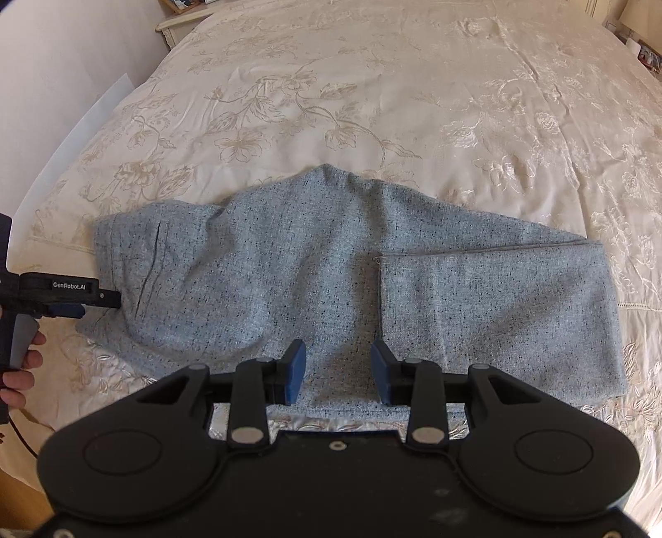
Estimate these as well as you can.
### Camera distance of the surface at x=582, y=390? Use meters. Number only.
0.193

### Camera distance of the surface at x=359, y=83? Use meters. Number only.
0.417

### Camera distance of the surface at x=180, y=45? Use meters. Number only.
0.613

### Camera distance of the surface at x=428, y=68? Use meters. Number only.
0.444

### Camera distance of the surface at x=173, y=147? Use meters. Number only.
0.372

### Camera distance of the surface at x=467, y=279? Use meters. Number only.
0.243

